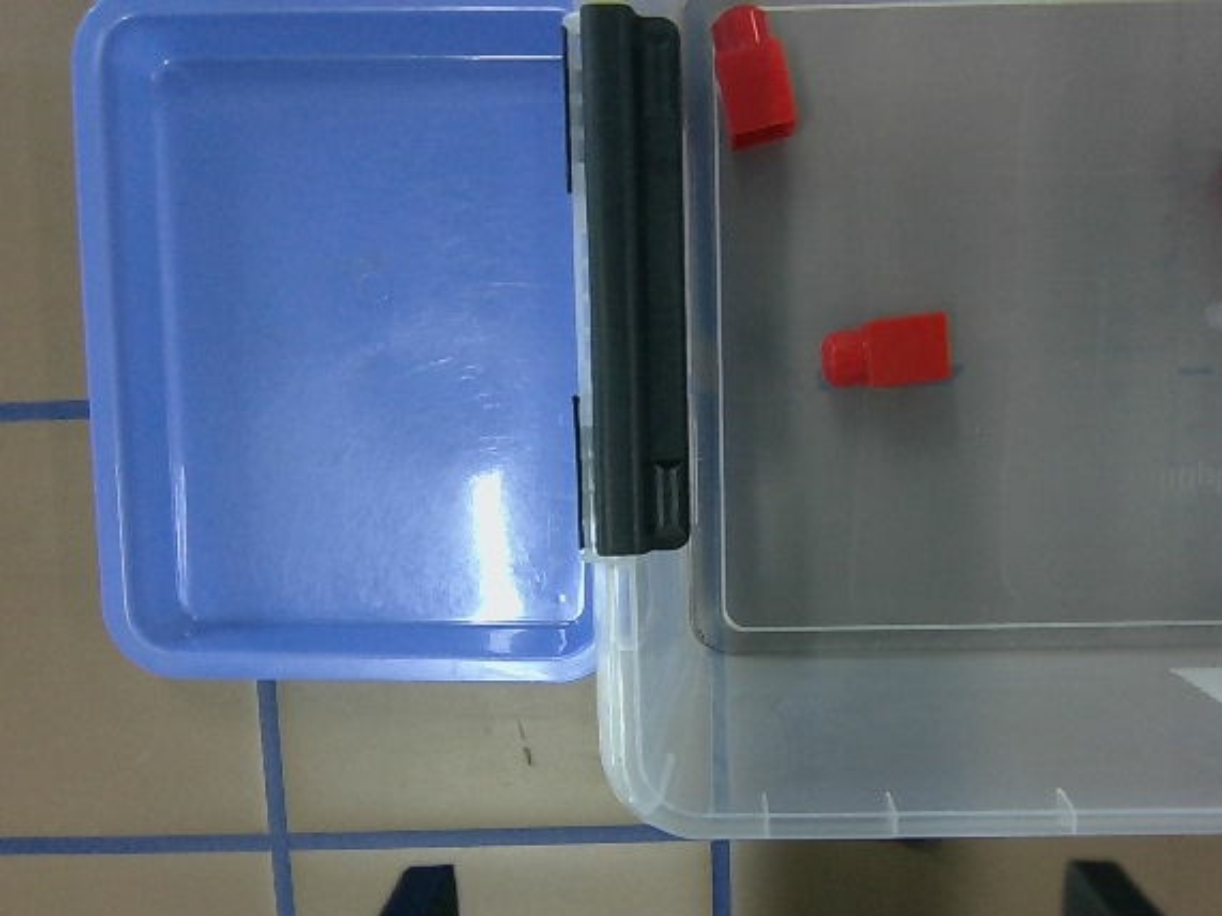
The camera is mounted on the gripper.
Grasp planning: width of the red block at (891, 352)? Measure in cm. Somewhere near 3.2 cm.
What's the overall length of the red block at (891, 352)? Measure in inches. About 2.3 in, I think.
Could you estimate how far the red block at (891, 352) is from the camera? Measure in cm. Estimated at 46.2 cm.
